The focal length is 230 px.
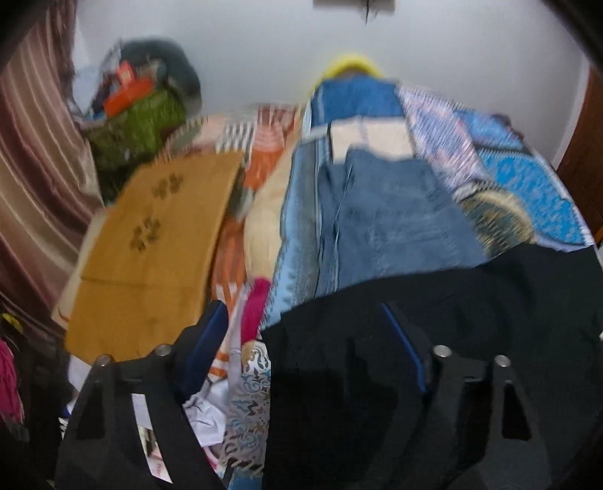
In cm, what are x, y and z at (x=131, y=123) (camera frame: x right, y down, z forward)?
(-81.6, -57.4, 76.4)

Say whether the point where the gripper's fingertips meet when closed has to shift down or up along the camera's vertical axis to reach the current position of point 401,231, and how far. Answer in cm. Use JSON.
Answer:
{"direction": "up", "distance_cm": 5.1}

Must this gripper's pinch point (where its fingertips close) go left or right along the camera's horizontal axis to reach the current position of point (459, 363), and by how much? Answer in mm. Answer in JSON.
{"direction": "right", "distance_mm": 57}

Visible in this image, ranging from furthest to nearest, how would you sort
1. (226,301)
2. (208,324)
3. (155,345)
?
(226,301) > (155,345) > (208,324)

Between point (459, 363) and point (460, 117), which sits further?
point (460, 117)

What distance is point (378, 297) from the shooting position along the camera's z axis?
0.199 m

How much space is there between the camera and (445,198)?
11.59 inches

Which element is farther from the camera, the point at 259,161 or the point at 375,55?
the point at 375,55

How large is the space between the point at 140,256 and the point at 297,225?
282mm

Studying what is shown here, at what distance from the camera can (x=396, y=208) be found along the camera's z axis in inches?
11.95

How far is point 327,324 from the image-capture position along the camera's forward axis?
0.624ft

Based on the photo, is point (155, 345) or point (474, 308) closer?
point (474, 308)

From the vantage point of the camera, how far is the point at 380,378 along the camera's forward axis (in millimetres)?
151

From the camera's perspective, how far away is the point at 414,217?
0.294 m

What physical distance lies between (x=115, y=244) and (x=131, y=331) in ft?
0.663

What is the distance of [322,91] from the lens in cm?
50.8

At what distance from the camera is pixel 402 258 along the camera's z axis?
265 mm

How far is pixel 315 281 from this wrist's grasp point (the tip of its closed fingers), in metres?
0.133

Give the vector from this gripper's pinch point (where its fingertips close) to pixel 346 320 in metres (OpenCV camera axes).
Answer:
(0.038, 0.031, 0.057)

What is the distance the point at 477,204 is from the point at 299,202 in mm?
283

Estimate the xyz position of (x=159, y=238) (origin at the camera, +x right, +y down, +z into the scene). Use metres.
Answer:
(-0.256, -0.010, 0.358)

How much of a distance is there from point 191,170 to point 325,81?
17.27 inches

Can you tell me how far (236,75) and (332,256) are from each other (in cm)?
128.0

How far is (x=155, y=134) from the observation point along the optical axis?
902mm

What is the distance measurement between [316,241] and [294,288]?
8.3 centimetres

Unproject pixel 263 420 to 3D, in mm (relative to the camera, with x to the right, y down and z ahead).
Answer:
(-33, 146, 149)

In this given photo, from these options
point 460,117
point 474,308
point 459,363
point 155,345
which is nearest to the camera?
point 459,363
